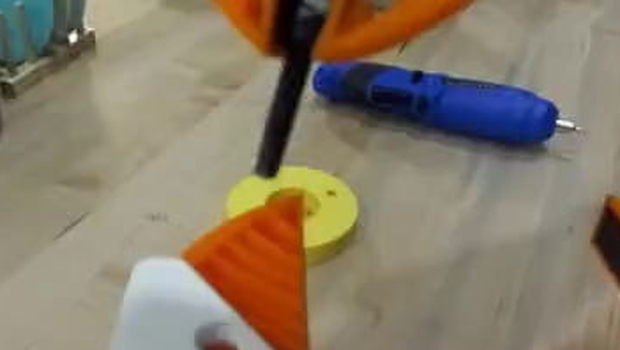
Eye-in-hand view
From where this photo was taken, how far away is the thin dark screw at [287, 89]?
[a] 10.5 centimetres
[b] 15.8 centimetres
[a] 10.5 centimetres

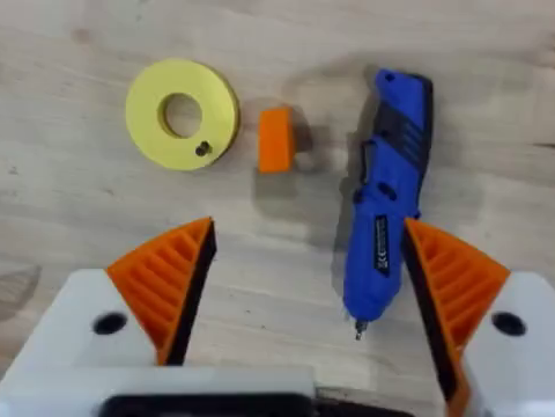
From where this photo was taken, how far away is the small screw at [202, 147]?
[a] 11.5 centimetres
[b] 19.9 centimetres
[c] 34.4 centimetres
[c] 34.4 centimetres

